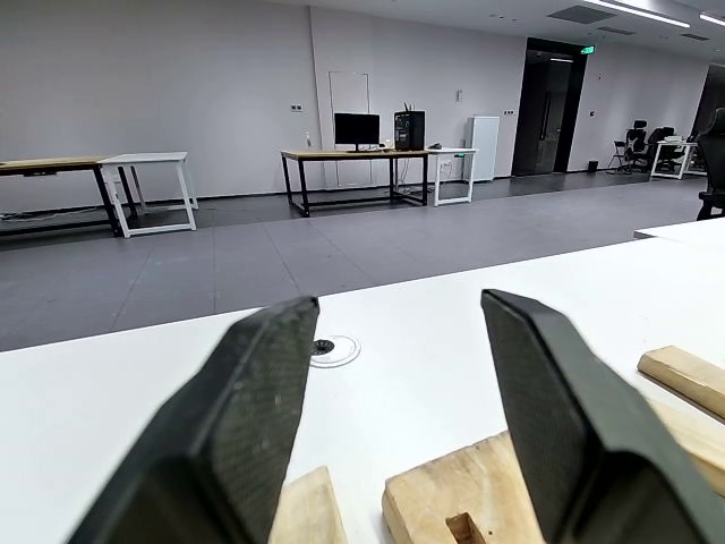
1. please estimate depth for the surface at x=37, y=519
Roughly 0.204 metres
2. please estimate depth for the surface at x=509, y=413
Roughly 0.084 metres
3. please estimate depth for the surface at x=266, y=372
Roughly 0.067 metres
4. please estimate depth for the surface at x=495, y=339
Roughly 0.089 metres
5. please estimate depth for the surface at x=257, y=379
Roughly 0.064 metres
